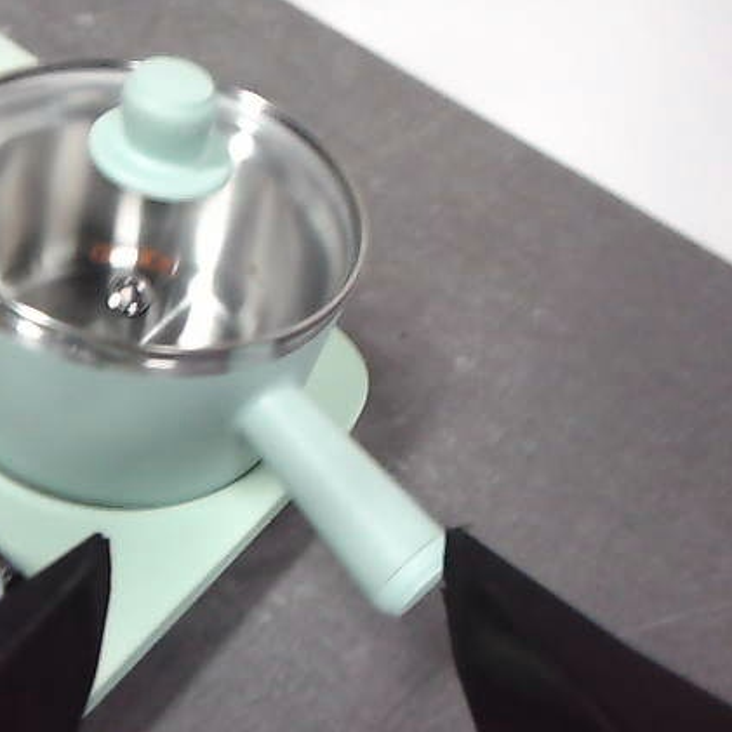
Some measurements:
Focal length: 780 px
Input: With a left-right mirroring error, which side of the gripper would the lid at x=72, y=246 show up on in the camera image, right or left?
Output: Right
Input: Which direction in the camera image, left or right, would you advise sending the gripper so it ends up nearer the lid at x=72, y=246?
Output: Left
